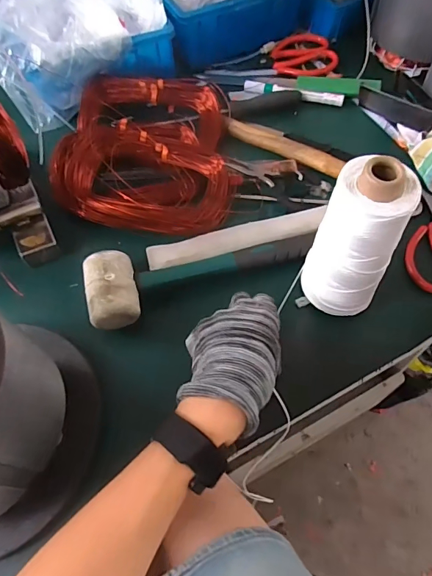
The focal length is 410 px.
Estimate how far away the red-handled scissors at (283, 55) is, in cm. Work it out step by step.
Opposite edges: (206, 70), (335, 70)
True size across the line of sight ≈ 19.4 cm
Size in the image = 335 − 206 = 129 px
Distance = focal length × true size / size in the image = 410 × 19.4 / 129 = 61.7 cm
